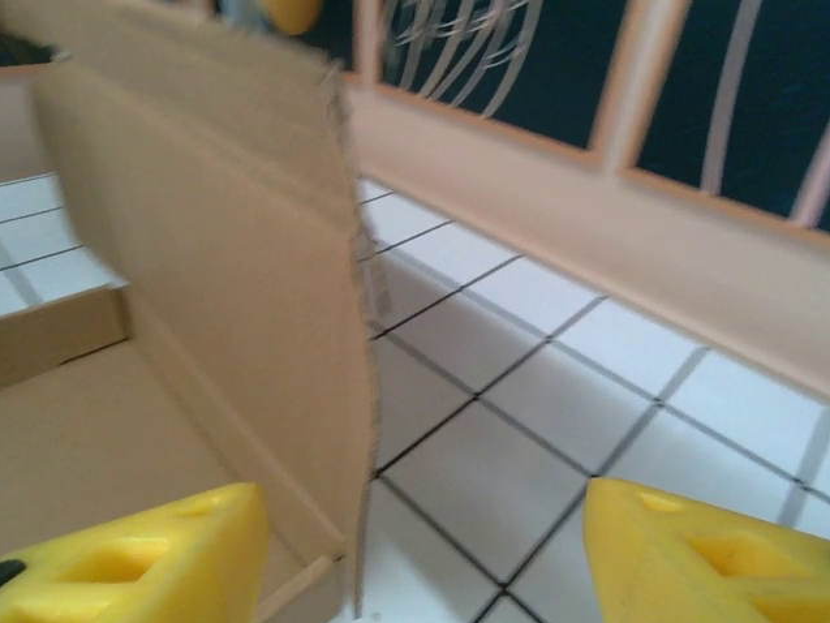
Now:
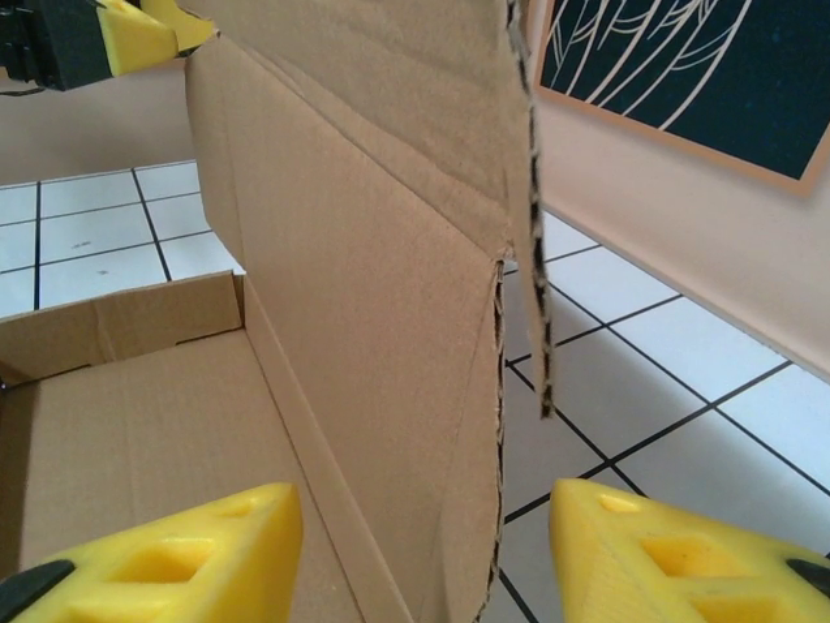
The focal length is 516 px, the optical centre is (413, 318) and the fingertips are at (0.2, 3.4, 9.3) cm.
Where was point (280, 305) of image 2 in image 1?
[174, 307]
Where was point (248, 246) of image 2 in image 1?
[127, 258]
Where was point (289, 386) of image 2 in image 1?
[193, 379]
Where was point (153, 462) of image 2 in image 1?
[64, 474]
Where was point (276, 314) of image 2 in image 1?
[169, 316]
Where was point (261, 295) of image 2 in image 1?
[148, 301]
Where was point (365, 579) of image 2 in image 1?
[293, 521]
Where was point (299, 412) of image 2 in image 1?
[206, 399]
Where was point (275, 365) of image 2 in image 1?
[173, 364]
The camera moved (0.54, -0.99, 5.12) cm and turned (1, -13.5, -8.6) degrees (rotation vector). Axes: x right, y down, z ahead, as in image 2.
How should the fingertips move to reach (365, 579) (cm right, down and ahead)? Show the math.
Same point in image 1: (293, 521)
Lens distortion: small
Corrected for the turn = (293, 521) rotated by (-1, 13.5, 8.6) degrees = (387, 514)
Parallax in y = 514 - 579 = -65 px
Pixels from centre = 514 - 318 = 196 px
Depth = (focal length * move down - pixels from centre * move ahead) / parallax = (516 * (-0.99) - 196 * 5.12) / (-65) = (-510.84 - 1003.52) / (-65) = -1514.36 / (-65) = 23.3 cm
Right of the camera = (x - centre x) * depth / focal length = (365 - 413) * 23.3 / 516 = -2.2 cm
Down from the camera = (y - centre y) * depth / focal length = (579 - 318) * 23.3 / 516 = 11.8 cm
From the fingertips = (right, down, depth) - fingertips = (-2.2, 11.8, 23.3) - (0.2, 3.4, 9.3) = (-2.4, 8.4, 14.0) cm
Between the fingers? no
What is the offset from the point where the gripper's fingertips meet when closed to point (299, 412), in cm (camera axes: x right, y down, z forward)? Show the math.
Same point in image 1: (206, 399)
Lens distortion: small
Corrected for the turn = (206, 399) rotated by (-1, 13.5, 8.6) degrees = (327, 382)
Parallax in y = 382 - 412 = -30 px
Pixels from centre = 382 - 318 = 64 px
Depth = (focal length * move down - pixels from centre * move ahead) / parallax = (516 * (-0.99) - 64 * 5.12) / (-30) = (-510.84 - 327.68) / (-30) = -838.52 / (-30) = 28.0 cm
Right of the camera = (x - centre x) * depth / focal length = (299 - 413) * 28.0 / 516 = -6.2 cm
Down from the camera = (y - centre y) * depth / focal length = (412 - 318) * 28.0 / 516 = 5.1 cm
From the fingertips = (right, down, depth) - fingertips = (-6.2, 5.1, 28.0) - (0.2, 3.4, 9.3) = (-6.4, 1.7, 18.7) cm
Between the fingers? no
